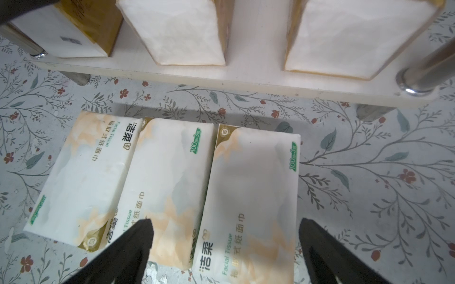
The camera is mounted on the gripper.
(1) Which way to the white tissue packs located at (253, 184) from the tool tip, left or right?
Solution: right
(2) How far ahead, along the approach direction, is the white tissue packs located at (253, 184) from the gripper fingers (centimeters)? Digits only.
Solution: 5.4
